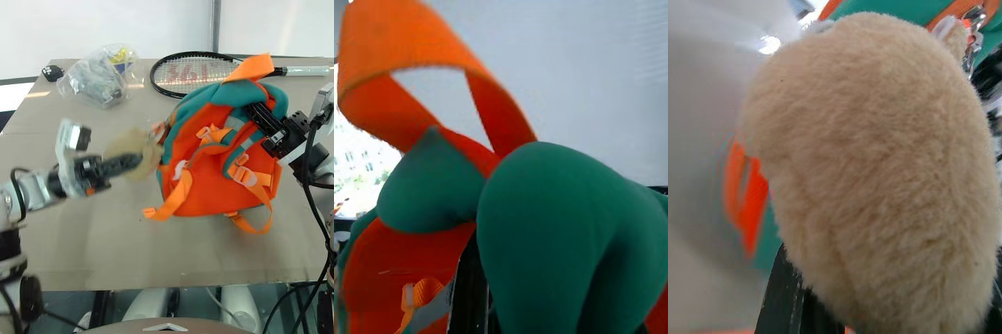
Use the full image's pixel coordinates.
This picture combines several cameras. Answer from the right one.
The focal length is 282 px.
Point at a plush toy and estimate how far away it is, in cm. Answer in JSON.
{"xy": [884, 174], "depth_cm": 5.6}
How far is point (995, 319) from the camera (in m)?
0.061
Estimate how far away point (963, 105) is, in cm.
6.1
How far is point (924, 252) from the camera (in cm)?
5.5
